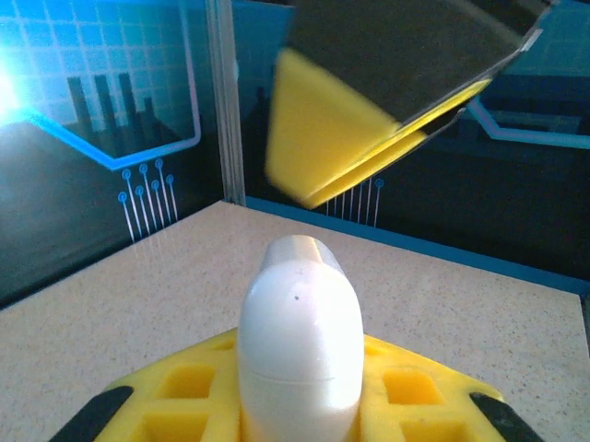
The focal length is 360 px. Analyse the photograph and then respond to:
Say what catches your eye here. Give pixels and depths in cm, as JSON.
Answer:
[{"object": "white case", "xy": [300, 341], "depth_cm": 5.3}]

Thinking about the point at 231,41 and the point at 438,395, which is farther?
the point at 231,41

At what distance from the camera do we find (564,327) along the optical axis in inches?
18.15

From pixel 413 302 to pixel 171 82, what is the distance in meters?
0.59

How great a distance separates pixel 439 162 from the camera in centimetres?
62.0

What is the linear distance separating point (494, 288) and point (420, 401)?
55.0 cm

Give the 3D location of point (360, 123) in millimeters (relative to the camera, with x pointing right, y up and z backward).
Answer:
(16, 23, -86)

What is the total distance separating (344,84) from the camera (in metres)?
0.09

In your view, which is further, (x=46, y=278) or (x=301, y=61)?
(x=46, y=278)

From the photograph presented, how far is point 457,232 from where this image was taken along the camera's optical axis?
0.65 metres

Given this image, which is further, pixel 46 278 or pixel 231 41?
pixel 231 41

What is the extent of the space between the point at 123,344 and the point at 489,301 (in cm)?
49.9

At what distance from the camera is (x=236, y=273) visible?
581mm

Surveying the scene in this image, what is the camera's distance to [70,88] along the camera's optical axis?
0.55m

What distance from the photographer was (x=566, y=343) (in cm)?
43.7

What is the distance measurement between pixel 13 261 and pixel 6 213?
0.249ft

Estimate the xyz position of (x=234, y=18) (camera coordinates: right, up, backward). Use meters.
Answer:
(-0.122, 0.410, -0.723)

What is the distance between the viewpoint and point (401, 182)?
66.9 centimetres
